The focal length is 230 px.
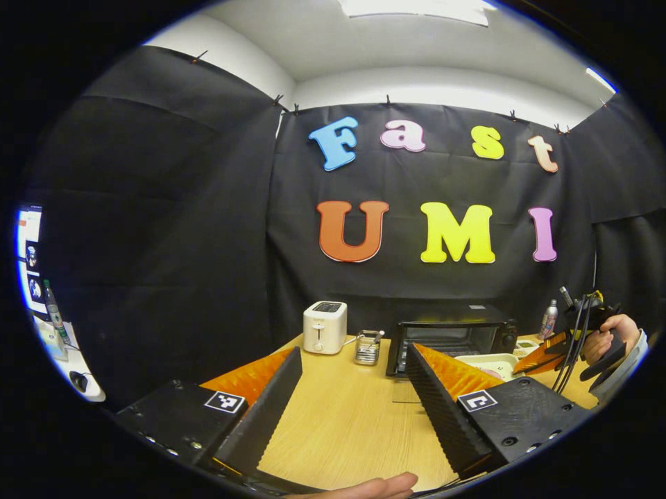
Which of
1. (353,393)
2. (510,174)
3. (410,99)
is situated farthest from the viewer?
(410,99)

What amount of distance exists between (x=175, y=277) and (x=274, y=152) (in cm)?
75.6

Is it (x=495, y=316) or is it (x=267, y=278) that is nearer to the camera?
(x=495, y=316)

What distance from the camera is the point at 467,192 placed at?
2.657 feet

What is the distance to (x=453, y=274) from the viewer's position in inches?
30.25

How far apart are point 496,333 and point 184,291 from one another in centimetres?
94.3

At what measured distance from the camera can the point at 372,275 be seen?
857 millimetres

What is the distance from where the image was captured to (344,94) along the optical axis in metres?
1.02

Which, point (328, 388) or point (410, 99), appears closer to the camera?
point (328, 388)

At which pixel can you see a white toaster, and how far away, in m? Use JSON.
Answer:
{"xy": [325, 327], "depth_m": 0.592}

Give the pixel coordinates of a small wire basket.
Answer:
(367, 348)

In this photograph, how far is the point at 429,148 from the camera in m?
0.87

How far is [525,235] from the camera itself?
67.4cm

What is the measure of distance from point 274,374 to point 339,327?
537 mm

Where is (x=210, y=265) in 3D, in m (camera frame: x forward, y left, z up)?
(0.716, 0.446, -0.061)

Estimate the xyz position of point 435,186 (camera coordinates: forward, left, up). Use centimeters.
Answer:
(85.4, -43.8, 31.4)

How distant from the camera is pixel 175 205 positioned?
605 mm

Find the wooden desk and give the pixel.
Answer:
(344, 423)

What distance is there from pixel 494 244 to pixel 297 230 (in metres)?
0.83

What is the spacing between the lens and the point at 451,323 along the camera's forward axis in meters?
0.42

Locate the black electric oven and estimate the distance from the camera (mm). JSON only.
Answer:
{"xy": [451, 338], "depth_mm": 552}
